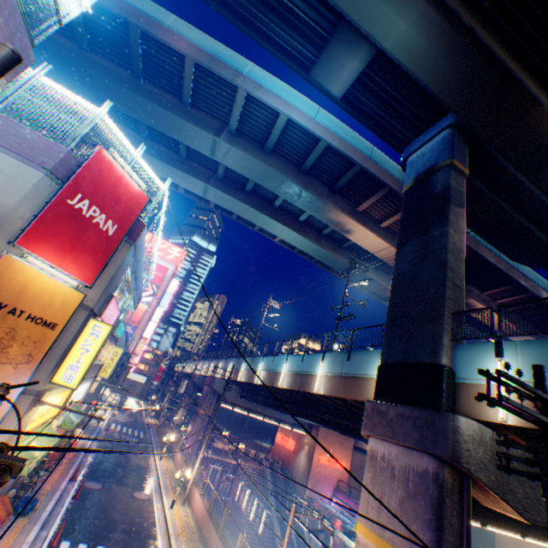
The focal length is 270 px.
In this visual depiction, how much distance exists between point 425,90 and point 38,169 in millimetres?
19039

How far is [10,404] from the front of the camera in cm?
816

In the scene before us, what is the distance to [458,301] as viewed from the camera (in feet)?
37.7

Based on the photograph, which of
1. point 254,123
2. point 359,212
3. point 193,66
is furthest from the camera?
point 359,212

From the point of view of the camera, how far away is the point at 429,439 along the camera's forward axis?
8.95m

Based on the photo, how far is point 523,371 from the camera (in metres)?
8.26

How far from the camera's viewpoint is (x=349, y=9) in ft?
41.1

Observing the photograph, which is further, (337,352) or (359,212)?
(359,212)

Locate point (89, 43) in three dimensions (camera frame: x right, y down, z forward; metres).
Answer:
(-12.29, -15.37, 18.25)

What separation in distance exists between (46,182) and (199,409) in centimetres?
3380

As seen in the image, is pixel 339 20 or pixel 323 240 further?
pixel 323 240

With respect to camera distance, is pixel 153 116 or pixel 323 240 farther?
pixel 323 240

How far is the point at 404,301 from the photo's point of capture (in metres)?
12.8

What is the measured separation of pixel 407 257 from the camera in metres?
14.1

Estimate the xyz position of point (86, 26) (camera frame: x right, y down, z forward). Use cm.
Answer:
(-1189, -1569, 1741)

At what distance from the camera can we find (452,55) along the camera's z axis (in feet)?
42.0

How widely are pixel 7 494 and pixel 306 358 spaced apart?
16.5 m

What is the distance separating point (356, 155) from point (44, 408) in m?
22.6

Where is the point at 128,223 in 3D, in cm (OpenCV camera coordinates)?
(-582, -200, 1093)

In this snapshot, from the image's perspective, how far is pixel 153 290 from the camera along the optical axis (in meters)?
56.5

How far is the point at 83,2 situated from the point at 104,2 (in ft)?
45.2

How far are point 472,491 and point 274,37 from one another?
911 inches

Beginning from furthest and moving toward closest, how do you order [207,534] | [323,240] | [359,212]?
1. [323,240]
2. [359,212]
3. [207,534]
